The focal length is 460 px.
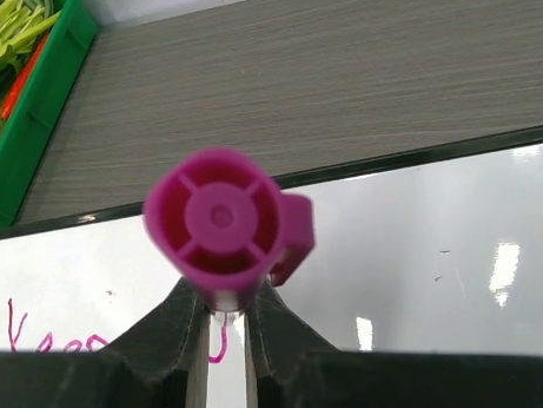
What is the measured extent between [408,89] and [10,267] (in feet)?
1.094

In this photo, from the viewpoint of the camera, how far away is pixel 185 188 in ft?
0.197

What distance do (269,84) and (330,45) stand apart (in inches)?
2.71

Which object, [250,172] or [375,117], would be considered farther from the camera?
[375,117]

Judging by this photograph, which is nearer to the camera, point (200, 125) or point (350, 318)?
point (350, 318)

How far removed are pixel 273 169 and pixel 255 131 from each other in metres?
0.049

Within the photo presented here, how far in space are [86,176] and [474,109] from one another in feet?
1.267

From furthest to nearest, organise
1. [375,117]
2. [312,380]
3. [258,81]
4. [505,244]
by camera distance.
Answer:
[258,81] > [375,117] > [505,244] > [312,380]

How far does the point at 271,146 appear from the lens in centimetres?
42.9

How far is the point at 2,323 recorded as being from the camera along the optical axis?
240 millimetres

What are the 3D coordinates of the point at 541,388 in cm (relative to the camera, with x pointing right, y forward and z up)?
(1.9, 3.4, -1.3)

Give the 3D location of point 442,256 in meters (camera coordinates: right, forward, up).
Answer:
(0.060, 0.165, -0.018)

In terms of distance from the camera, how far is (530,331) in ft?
0.525

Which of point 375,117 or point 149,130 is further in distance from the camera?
point 149,130

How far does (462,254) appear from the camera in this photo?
0.163 metres

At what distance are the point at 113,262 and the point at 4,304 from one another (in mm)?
81

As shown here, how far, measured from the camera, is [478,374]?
3.4cm

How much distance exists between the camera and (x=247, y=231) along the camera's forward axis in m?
0.060

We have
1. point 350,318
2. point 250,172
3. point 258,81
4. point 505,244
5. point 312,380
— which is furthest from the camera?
point 258,81

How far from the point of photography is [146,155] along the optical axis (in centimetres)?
48.0

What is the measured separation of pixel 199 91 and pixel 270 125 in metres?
0.103

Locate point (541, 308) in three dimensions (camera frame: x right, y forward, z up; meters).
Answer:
(0.089, 0.158, -0.035)

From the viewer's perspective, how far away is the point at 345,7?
0.471 metres
